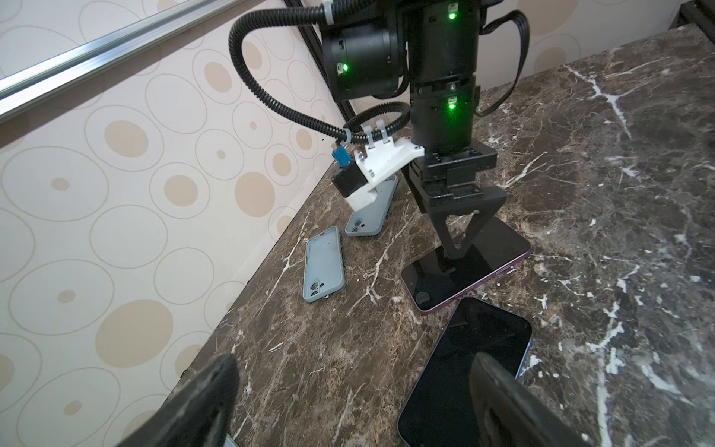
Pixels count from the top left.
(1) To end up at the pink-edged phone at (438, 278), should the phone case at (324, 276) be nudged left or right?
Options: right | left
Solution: right
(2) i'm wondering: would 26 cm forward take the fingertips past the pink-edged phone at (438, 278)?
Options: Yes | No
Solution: Yes
